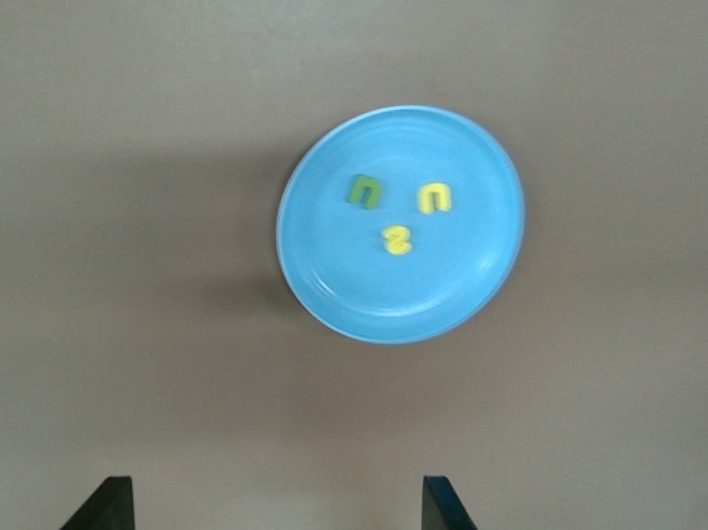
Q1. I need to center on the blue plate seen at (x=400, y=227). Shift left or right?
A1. Pretty sure it's right.

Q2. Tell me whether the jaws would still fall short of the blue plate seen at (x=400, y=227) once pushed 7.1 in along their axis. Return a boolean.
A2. true

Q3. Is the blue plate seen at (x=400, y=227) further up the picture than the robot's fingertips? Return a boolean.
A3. True.

